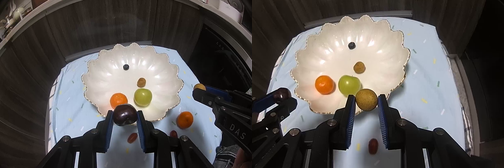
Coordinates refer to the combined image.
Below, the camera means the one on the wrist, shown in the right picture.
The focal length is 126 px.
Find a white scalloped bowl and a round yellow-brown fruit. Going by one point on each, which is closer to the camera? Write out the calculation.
White scalloped bowl: pixel (384, 51), depth ≈ 33.5 cm
Round yellow-brown fruit: pixel (366, 99), depth ≈ 11.1 cm
Compare the depths: 11.1 < 33.5
Closer to the camera: round yellow-brown fruit
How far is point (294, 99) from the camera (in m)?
0.151
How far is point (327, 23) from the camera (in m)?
0.357
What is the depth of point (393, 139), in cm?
6.4
